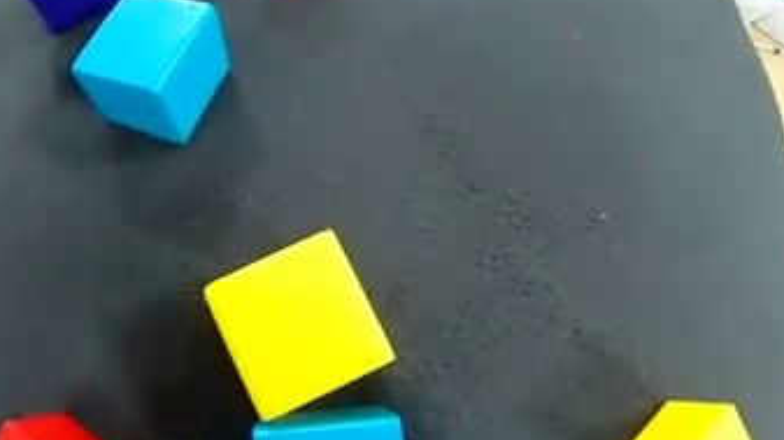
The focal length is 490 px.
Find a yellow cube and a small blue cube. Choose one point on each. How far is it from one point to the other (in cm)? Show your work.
Yellow cube: pixel (296, 322), depth ≈ 9.9 cm
Small blue cube: pixel (152, 66), depth ≈ 10.6 cm
Difference across the image ≈ 7.3 cm
Depth difference = 10.6 - 9.9 = 0.7 cm
Total distance = sqrt(difference across the image^2 + depth difference^2) = sqrt(7.3^2 + 0.7^2) = 7.3 cm
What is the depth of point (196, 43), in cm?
11.1
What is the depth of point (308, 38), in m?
0.143
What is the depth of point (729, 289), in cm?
14.0
